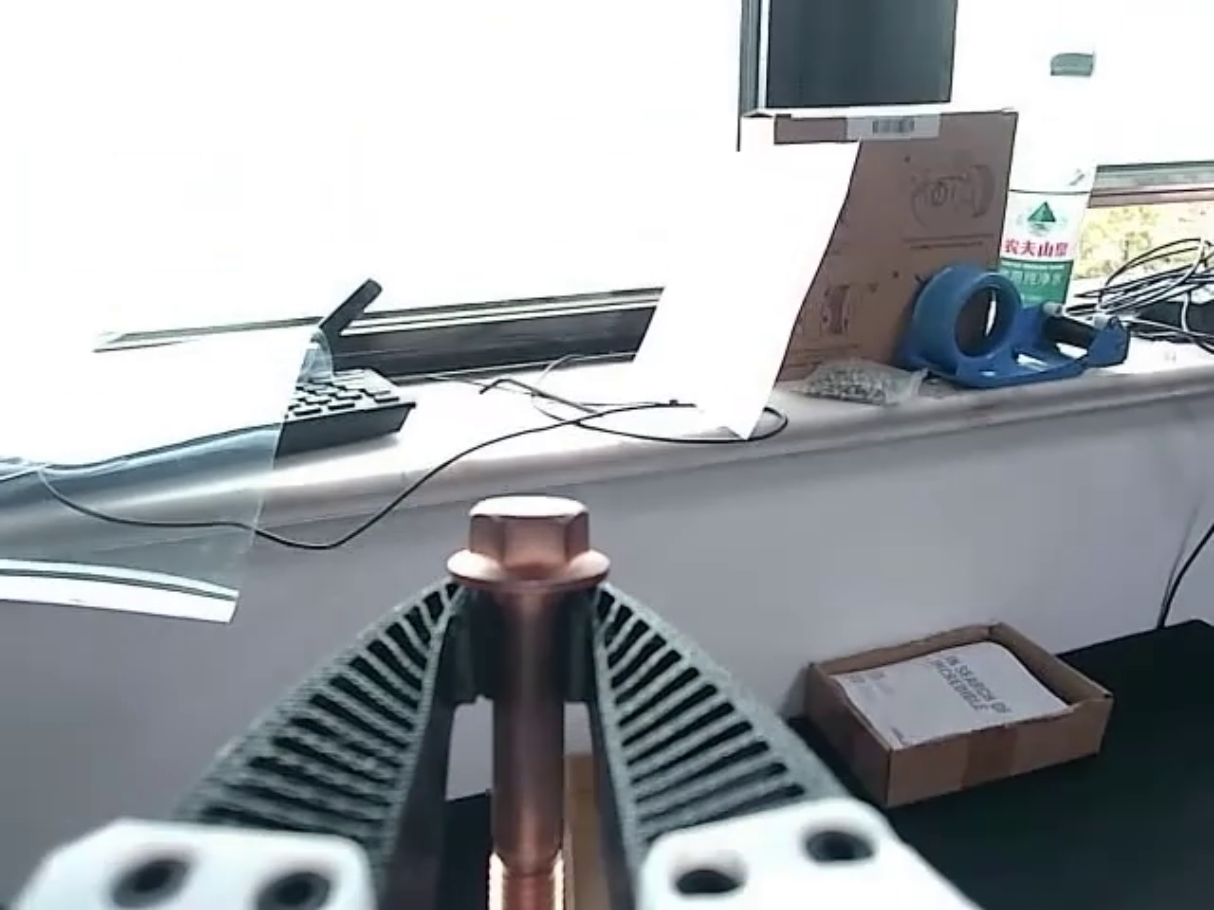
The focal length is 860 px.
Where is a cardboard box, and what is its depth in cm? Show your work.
Location: (962, 759)
Opposite edges: (940, 633), (977, 784)
Span in pixels = √((977 - 940)² + (784 - 633)²) = 155 px
Physical span ≈ 12.3 cm
Distance = focal length × physical span / span in pixels = 860 × 12.3 / 155 = 68.2 cm
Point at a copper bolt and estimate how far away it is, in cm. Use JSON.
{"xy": [528, 554], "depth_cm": 12.5}
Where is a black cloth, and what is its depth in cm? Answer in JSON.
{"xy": [1110, 833], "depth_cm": 67.3}
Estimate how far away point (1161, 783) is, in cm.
73.4
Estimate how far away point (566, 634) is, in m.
0.12
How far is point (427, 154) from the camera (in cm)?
79.8
